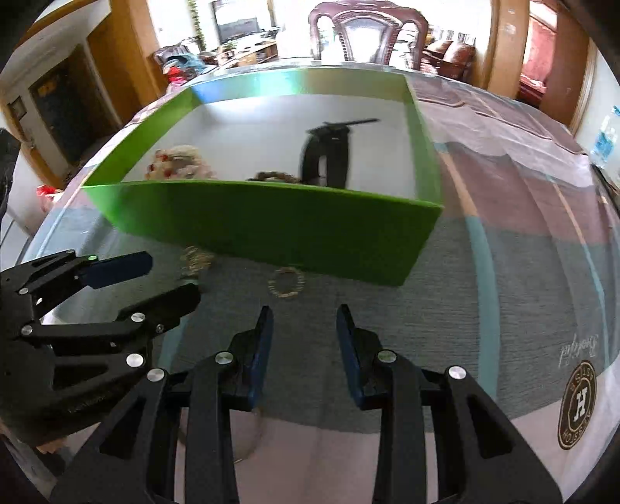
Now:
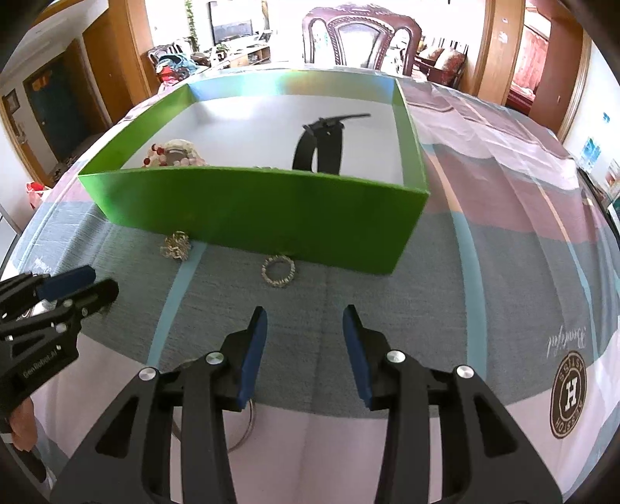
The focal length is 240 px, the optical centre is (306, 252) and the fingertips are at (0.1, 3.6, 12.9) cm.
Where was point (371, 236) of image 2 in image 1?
[383, 249]
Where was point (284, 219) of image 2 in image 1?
[292, 232]
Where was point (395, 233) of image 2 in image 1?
[410, 246]
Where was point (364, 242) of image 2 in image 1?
[376, 255]
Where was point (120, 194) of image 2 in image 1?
[125, 204]
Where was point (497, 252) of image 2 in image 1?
[512, 257]
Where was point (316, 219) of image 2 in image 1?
[325, 232]
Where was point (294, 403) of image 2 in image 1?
[302, 416]
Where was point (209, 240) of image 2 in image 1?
[217, 250]
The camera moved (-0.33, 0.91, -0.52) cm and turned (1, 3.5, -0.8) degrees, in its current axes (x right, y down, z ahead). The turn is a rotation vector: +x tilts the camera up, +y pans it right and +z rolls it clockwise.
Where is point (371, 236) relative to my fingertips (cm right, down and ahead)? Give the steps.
Same point in image 1: (383, 249)
Lens distortion: small
With the camera's turn undone = (383, 249) rotated by (-1, -3.5, 0.8) degrees = (367, 254)
Parallax in y = 254 − 236 = 18 px
Pixels from centre = 254 − 252 = 2 px
Depth = (focal length × move down − pixels from centre × move ahead) / parallax = (240 × 0.91 − 2 × (-0.52)) / 18 = (218.4 − (-1.04)) / 18 = 219.44 / 18 = 12.2 cm
Right of the camera = (x − centre x) × depth / focal length = (371 − 306) × 12.2 / 240 = 3.3 cm
Down from the camera = (y − centre y) × depth / focal length = (236 − 252) × 12.2 / 240 = -0.8 cm
Offset = (right, down, depth) − fingertips = (3.3, -0.8, 12.2) − (0.1, 3.6, 12.9) = (3.2, -4.4, -0.7) cm
Would the fingertips close on that exact spot? no
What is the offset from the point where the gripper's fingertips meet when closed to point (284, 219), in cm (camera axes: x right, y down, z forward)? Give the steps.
Same point in image 1: (292, 232)
Lens distortion: small
With the camera's turn undone = (292, 232) rotated by (-1, -3.5, 0.8) degrees = (277, 236)
Parallax in y = 236 − 219 = 17 px
Pixels from centre = 236 − 252 = -16 px
Depth = (focal length × move down − pixels from centre × move ahead) / parallax = (240 × 0.91 − (-16) × (-0.52)) / 17 = (218.4 − 8.32) / 17 = 210.08 / 17 = 12.4 cm
Right of the camera = (x − centre x) × depth / focal length = (284 − 306) × 12.4 / 240 = -1.1 cm
Down from the camera = (y − centre y) × depth / focal length = (219 − 252) × 12.4 / 240 = -1.7 cm
Offset = (right, down, depth) − fingertips = (-1.1, -1.7, 12.4) − (0.1, 3.6, 12.9) = (-1.2, -5.3, -0.5) cm
Would the fingertips close on that exact spot? no
